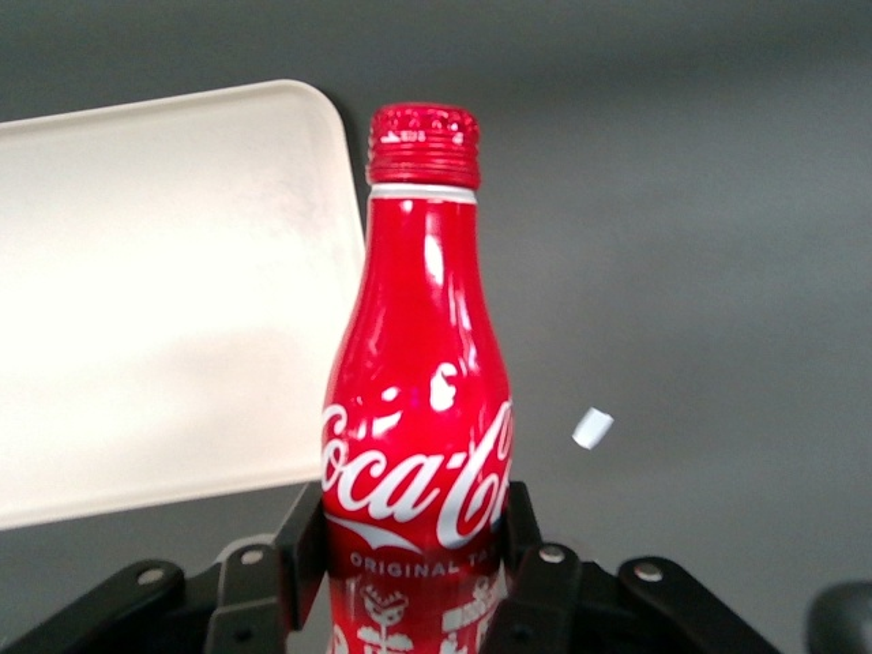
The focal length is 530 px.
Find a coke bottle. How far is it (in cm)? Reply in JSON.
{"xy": [416, 395], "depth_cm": 11.0}
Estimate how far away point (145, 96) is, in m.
0.331
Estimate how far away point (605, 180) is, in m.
0.356
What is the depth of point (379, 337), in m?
0.114
